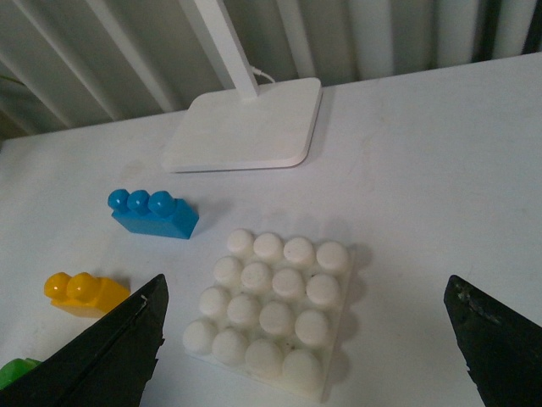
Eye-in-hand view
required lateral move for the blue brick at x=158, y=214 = left
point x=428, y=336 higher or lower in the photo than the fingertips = lower
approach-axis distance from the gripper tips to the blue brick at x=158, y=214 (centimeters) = 22.5
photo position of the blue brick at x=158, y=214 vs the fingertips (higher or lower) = higher
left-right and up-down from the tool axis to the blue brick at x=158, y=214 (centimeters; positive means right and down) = (-12.6, 11.2)
